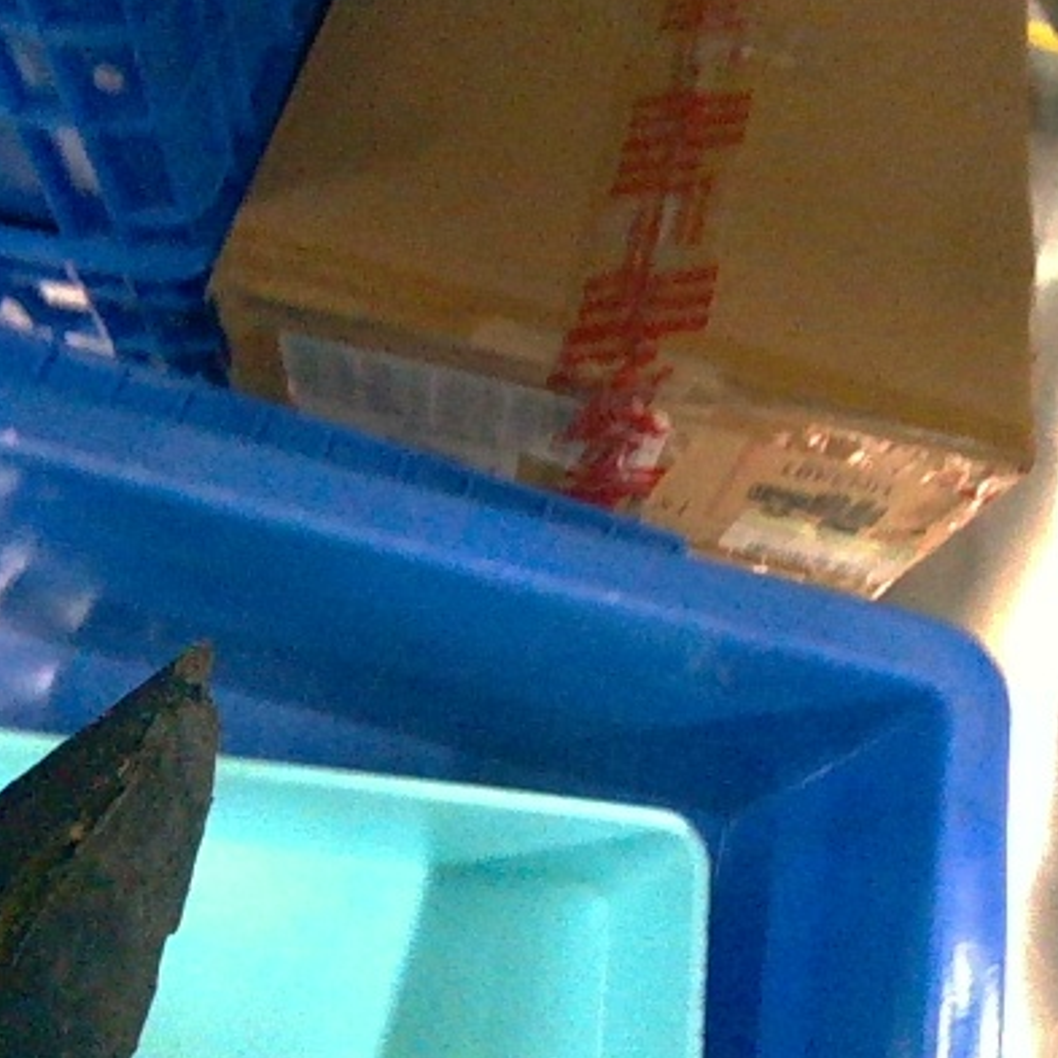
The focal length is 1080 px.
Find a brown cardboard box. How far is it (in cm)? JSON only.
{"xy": [698, 25], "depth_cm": 56.6}
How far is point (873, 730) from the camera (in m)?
0.276
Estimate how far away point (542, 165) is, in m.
0.509
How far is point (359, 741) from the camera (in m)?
0.364
